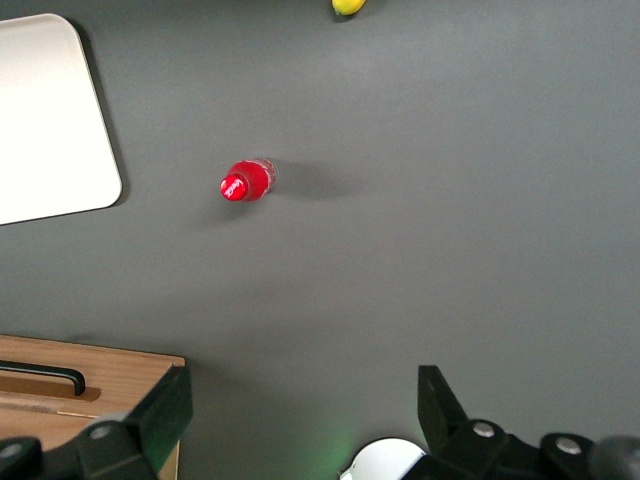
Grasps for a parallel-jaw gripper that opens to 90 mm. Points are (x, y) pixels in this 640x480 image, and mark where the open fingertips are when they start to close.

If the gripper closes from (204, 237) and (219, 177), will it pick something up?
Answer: No

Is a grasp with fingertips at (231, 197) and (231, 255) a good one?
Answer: No

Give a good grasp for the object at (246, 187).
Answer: [[207, 170], [272, 194]]

